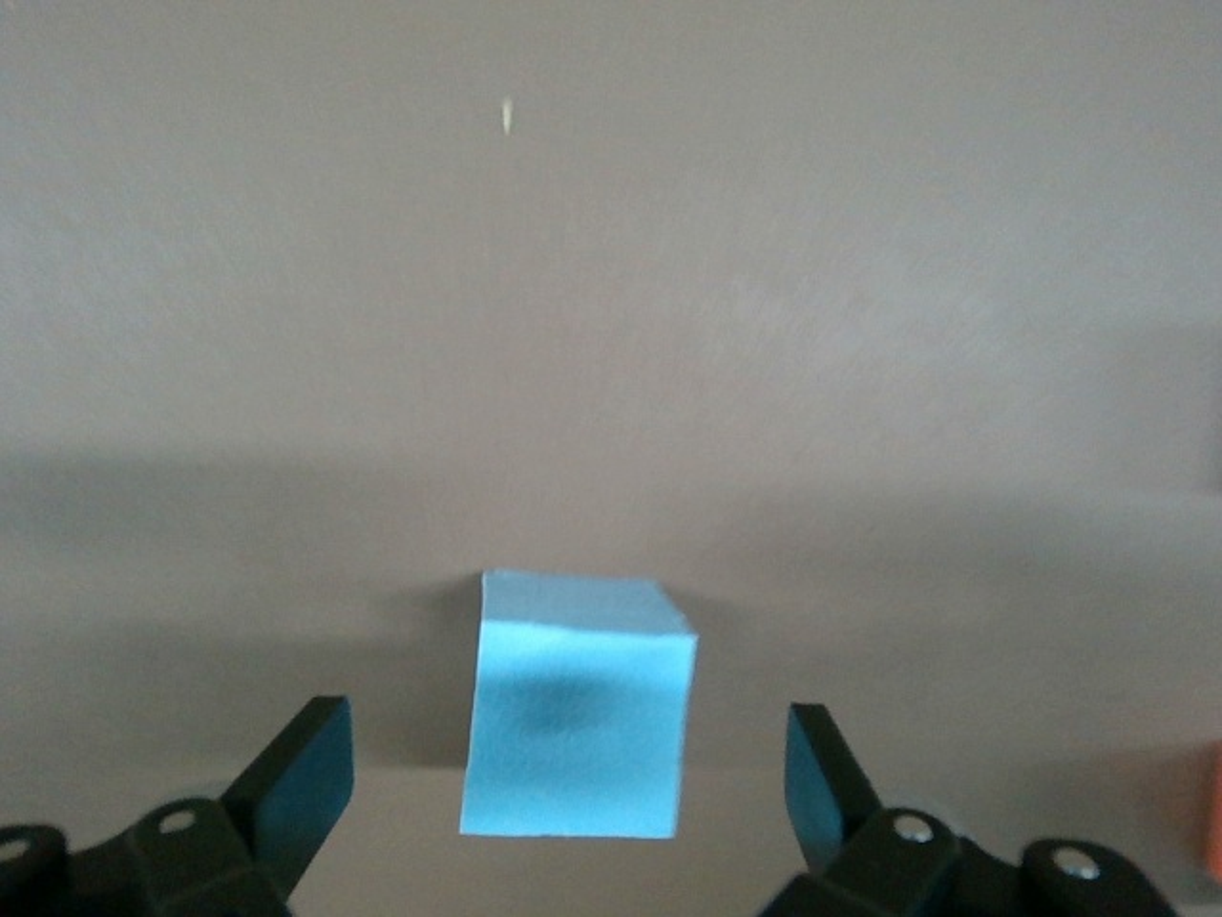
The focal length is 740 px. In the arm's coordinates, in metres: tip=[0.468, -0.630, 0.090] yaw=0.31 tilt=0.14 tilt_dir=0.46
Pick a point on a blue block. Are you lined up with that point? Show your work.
Blue block: at (587, 660)
Spot straight below the gripper: (565, 716)
Error right in the picture ≈ 0.006 m
Error up in the picture ≈ 0.014 m
Picture right, in the arm's axes = (cos(yaw), sin(yaw)) = (cos(0.31), sin(0.31)) = (0.952, 0.305)
Picture up, in the arm's axes = (-sin(yaw), cos(yaw)) = (-0.305, 0.952)
Move = error right × picture right + error up × picture up = 0.006 × (0.952, 0.305) + 0.014 × (-0.305, 0.952) = (0.001, 0.015) m
Target = tip + move = (0.468, -0.630) + (0.001, 0.015) = (0.469, -0.615) m
Length of the move = √(0.001² + 0.015²) = 0.015 m
Lined up (within 0.02 m)? 0.015 < 0.02, so yes
